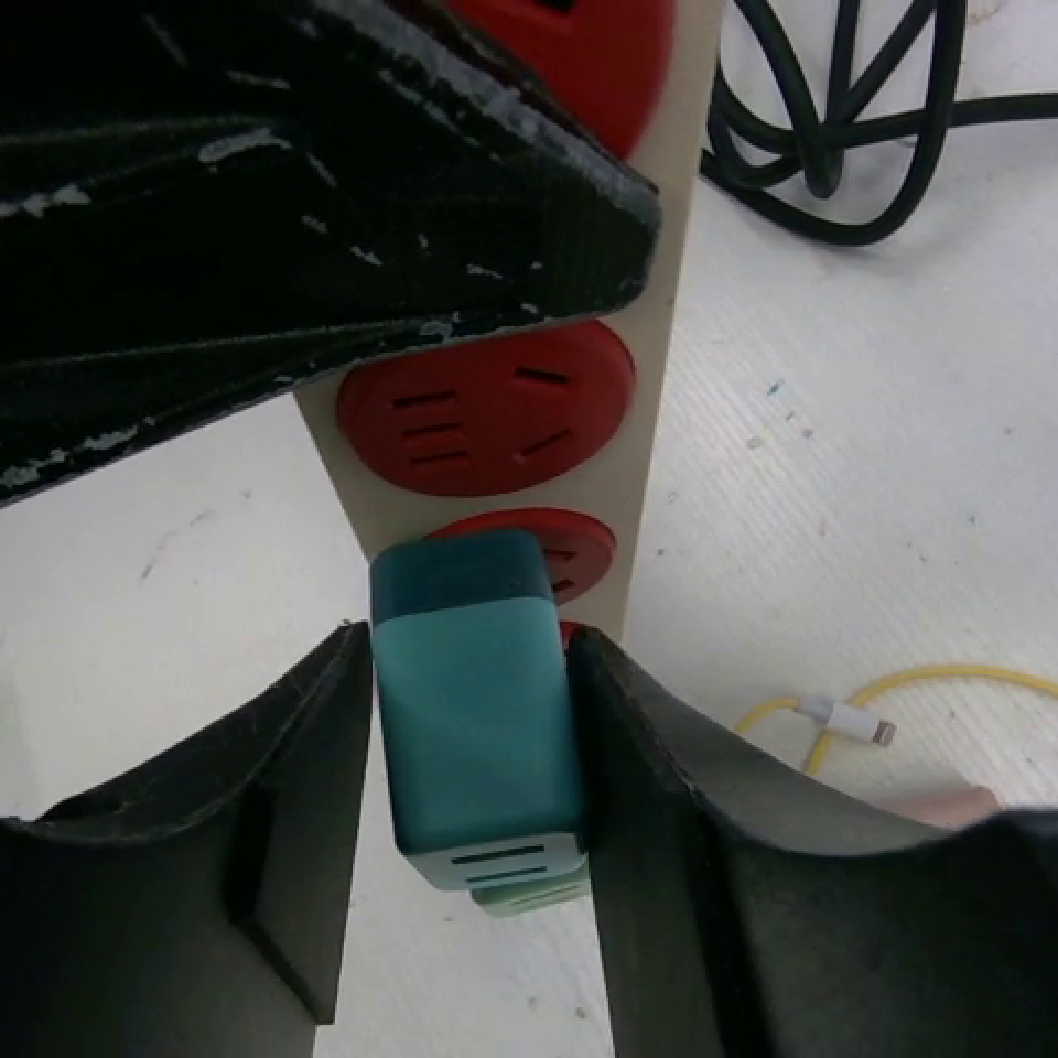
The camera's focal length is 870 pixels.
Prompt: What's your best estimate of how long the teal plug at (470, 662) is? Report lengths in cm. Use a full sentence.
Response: The length of the teal plug at (470, 662) is about 5.1 cm.

